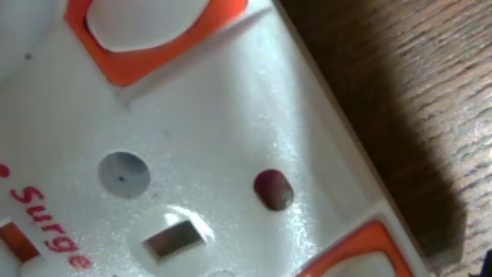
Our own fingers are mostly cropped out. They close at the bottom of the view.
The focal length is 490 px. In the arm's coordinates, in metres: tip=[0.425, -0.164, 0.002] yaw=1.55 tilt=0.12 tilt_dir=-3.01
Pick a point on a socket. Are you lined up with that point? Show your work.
Socket: at (221, 151)
Where the gripper would land: (247, 268)
Error right in the picture ≈ -0.004 m
Error up in the picture ≈ 0.033 m
Picture right, in the arm's axes = (cos(yaw), sin(yaw)) = (cos(1.55), sin(1.55)) = (0.021, 1.000)
Picture up, in the arm's axes = (-sin(yaw), cos(yaw)) = (-1.000, 0.021)
Move = error right * picture right + error up * picture up = -0.004 * (0.021, 1.000) + 0.033 * (-1.000, 0.021) = (-0.033, -0.003) m
Target = tip + move = (0.425, -0.164) + (-0.033, -0.003) = (0.392, -0.167) m
Length of the move = sqrt((-0.033)^2 + (-0.003)^2) = 0.033 m
Lined up (within 0.02 m)? 0.033 >= 0.02, so no
